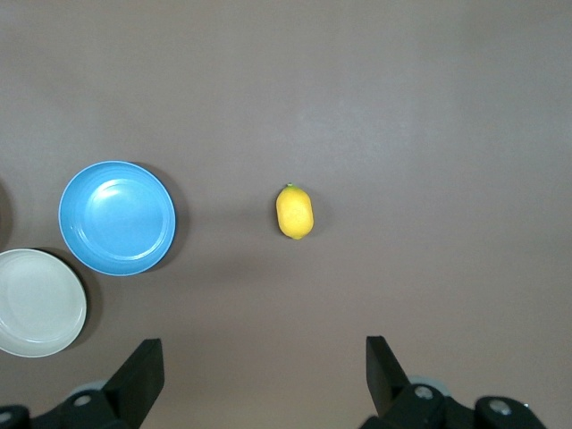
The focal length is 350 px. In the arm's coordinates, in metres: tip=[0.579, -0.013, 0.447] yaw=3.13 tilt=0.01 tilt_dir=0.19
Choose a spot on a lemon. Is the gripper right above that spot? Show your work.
Lemon: pixel (295, 214)
Spot straight below the gripper: (281, 223)
Gap right in the image ≈ 0.023 m
Gap up in the image ≈ 0.016 m
Image right, in the arm's axes = (cos(yaw), sin(yaw)) = (cos(3.13), sin(3.13)) = (-1.000, 0.012)
Image up, in the arm's axes = (-sin(yaw), cos(yaw)) = (-0.012, -1.000)
Move = gap right × image right + gap up × image up = 0.023 × (-1.000, 0.012) + 0.016 × (-0.012, -1.000) = (-0.023, -0.016) m
Goal = tip + move = (0.579, -0.013) + (-0.023, -0.016) = (0.556, -0.029) m
Distance to move = √((-0.023)² + (-0.016)²) = 0.028 m
Lined up (within 0.02 m)? 0.028 ≥ 0.02, so no
